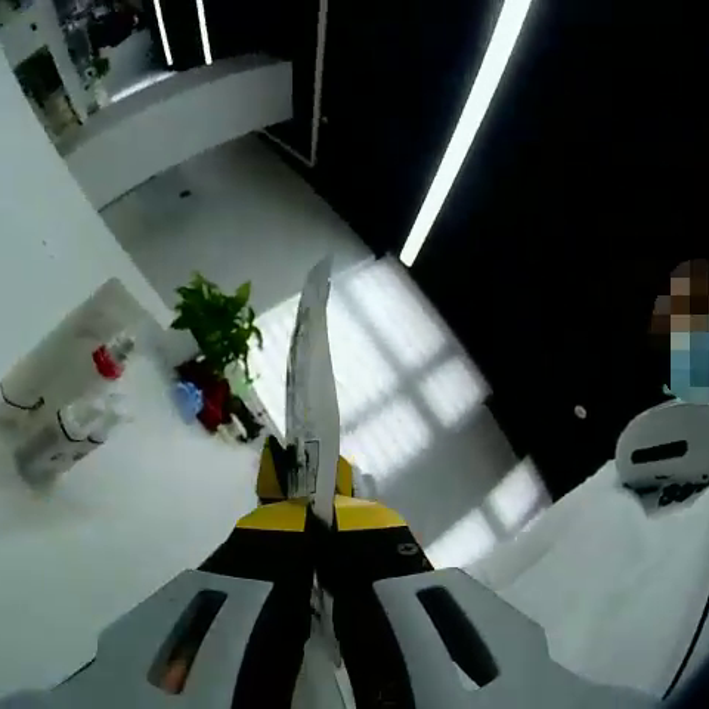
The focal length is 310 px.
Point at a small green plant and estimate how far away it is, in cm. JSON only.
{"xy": [210, 321], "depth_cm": 93.6}
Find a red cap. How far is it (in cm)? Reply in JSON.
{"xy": [108, 368], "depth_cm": 23.8}
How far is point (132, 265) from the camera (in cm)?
117.4
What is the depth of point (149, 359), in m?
0.808
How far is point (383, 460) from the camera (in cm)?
227.7
